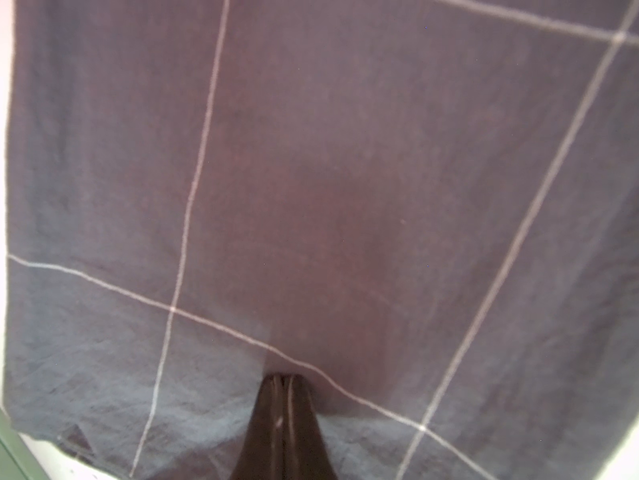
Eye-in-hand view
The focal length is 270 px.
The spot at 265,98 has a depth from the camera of eight centimetres.
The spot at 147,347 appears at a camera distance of ten centimetres.
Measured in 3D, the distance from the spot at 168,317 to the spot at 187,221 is four centimetres.
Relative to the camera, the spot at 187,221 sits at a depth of nine centimetres.
